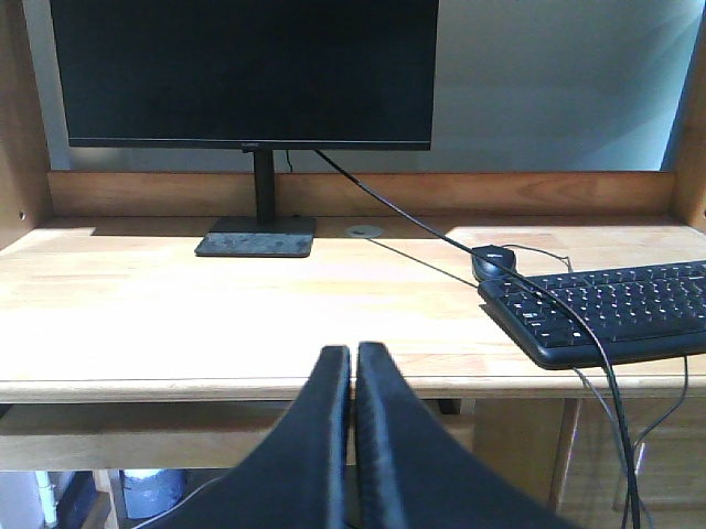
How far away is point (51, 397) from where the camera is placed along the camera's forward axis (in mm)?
524

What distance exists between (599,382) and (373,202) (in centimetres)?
55.5

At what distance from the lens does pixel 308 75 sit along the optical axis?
80.1 cm

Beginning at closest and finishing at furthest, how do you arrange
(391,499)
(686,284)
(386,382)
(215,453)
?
(391,499) → (386,382) → (215,453) → (686,284)

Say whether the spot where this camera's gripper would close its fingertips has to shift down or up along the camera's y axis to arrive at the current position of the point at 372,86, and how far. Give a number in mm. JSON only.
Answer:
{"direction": "up", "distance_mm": 265}

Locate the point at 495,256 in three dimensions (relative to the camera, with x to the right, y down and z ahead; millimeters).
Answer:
(193, 13, 755)

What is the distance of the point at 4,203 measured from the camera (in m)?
0.84

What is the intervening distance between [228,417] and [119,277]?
0.957ft

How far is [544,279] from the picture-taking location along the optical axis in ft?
2.22

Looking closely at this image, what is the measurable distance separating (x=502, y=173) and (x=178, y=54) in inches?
23.27

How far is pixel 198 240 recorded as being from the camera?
883 mm

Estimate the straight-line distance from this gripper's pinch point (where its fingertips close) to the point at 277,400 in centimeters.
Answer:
44.8

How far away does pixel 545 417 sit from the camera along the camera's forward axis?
1.978ft

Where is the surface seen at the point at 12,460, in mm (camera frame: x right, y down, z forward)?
(-348, 218, 561)

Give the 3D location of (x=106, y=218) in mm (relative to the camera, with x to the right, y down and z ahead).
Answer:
(-444, -50, 986)

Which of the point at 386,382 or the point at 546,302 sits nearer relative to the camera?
the point at 386,382

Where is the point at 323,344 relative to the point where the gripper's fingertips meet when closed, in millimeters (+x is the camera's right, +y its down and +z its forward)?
(-34, 76, 473)

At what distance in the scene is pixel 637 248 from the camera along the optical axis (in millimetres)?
885

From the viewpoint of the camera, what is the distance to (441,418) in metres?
0.58

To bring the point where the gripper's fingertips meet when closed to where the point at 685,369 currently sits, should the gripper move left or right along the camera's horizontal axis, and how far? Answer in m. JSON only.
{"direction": "right", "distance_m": 0.334}

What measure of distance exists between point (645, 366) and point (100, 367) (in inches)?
21.59

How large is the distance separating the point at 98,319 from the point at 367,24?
52.5 centimetres

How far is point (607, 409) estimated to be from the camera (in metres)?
0.54

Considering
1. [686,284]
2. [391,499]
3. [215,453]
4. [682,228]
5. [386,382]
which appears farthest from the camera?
[682,228]

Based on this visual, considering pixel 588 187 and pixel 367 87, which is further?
pixel 588 187

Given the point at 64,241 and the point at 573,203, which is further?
the point at 573,203

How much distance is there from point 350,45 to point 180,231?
410 millimetres
